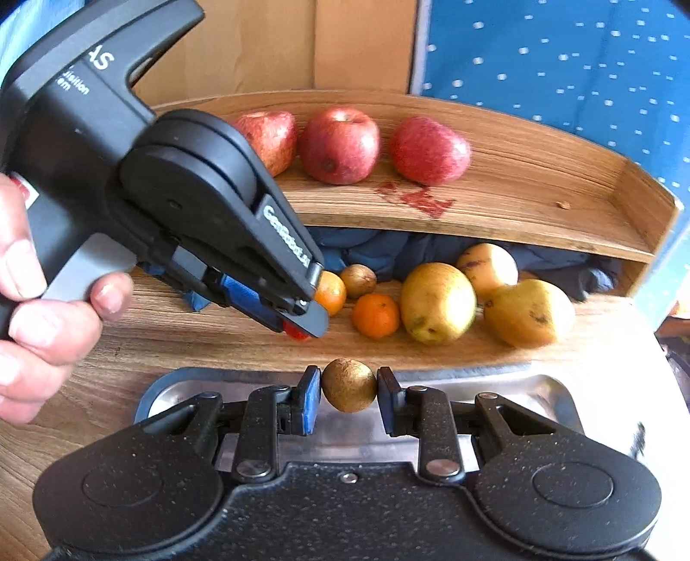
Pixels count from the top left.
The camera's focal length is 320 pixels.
**I'd like the distance from the camera to pixel 244,348. [cm]**
22.1 centimeters

**How far is pixel 382,332 from where the picture was taken, in cm?**
22.0 centimeters

**In terms of depth, which comes first from the camera: pixel 490,402 or pixel 222,91?**
pixel 490,402

**What distance is pixel 269,441 from the camera at, in cm?**
6.7 centimeters

**What's the depth to pixel 588,239, in cm?**
23.2 centimeters

**What's the depth to pixel 605,240, in cm?**
23.4 centimeters

**Let me check the distance from pixel 269,441 to pixel 244,348. [cm]**
16.4 centimeters

